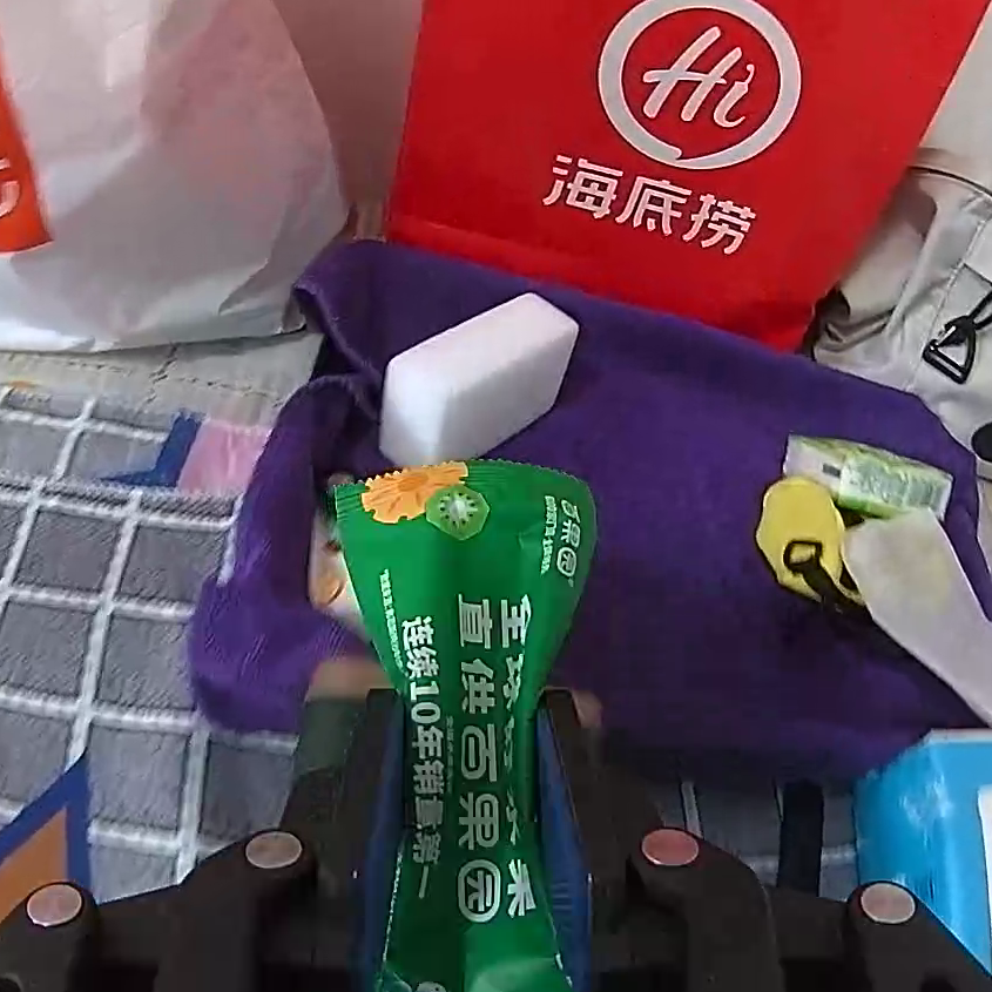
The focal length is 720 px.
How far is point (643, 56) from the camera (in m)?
0.23
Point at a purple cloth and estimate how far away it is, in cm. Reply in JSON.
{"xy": [667, 560], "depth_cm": 29.0}
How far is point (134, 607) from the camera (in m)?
0.23
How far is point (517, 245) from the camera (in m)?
0.32
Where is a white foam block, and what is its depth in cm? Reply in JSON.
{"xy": [479, 372], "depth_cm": 25.8}
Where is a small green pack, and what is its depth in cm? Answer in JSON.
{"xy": [866, 478], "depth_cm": 29.1}
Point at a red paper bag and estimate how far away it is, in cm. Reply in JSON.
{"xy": [690, 67], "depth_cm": 23.4}
